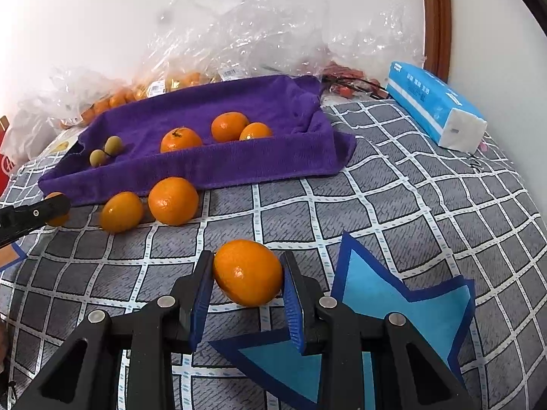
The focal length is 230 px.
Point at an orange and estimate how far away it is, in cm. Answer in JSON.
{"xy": [247, 271], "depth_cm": 9.8}
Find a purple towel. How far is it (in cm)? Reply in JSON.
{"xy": [304, 145], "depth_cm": 18.7}
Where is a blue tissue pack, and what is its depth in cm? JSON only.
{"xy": [431, 110], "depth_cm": 19.9}
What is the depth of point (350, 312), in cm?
7.0
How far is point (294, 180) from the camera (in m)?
0.199
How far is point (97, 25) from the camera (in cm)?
37.7
